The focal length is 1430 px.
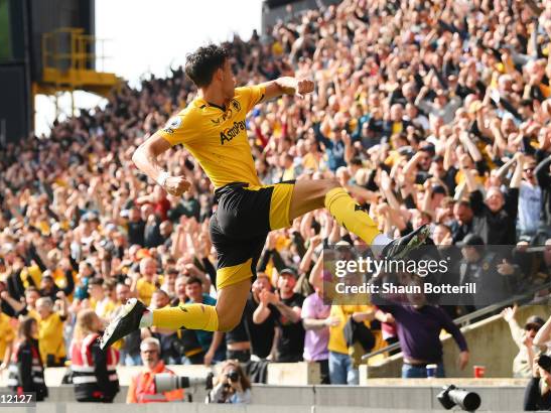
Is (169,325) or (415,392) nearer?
(169,325)

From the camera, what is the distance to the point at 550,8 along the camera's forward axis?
19864mm

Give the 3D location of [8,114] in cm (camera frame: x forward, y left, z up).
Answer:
(4224, 790, 273)

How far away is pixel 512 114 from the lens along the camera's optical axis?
17.3 metres

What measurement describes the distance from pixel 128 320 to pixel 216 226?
3.05ft

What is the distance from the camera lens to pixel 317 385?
14.8 m

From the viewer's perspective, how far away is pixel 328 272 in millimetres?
14988

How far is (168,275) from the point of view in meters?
17.6

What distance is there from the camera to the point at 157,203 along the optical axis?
865 inches

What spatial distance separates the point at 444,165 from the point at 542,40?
12.3ft

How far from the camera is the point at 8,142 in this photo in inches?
1636

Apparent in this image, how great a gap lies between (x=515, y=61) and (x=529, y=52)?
225 mm

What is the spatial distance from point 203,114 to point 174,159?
15502 mm

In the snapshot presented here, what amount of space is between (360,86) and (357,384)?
29.8ft

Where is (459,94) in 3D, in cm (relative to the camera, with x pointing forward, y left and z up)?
(1951, -251, 153)

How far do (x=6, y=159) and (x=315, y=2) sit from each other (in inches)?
420

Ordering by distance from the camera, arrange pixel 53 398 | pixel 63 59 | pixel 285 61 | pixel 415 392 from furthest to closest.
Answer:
pixel 63 59, pixel 285 61, pixel 53 398, pixel 415 392

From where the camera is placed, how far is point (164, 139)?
9.71 metres

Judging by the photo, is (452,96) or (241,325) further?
(452,96)

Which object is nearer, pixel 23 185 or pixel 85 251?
pixel 85 251

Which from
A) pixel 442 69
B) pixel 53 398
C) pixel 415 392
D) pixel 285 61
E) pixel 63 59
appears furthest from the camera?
pixel 63 59

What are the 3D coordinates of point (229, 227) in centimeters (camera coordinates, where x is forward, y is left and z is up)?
(987, 32, -14)

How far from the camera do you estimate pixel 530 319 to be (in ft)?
43.6
